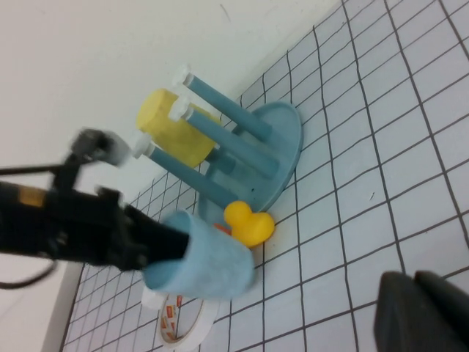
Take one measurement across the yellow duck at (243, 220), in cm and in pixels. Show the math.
Real span: about 5.1 cm
Edge pixels: (225, 207), (269, 238)
Span in pixels = sqrt((269 - 225)^2 + (238 - 207)^2) = 54 px
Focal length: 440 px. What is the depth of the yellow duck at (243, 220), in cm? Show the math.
Distance from the camera = focal length * real span / span in pixels = 440 * 5.1 / 54 = 41.6 cm
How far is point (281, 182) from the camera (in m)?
0.436
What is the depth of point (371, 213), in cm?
34.1
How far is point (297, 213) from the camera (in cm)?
40.7
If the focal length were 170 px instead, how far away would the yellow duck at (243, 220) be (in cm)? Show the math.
Distance from the camera = focal length * real span / span in pixels = 170 * 5.1 / 54 = 16.1 cm
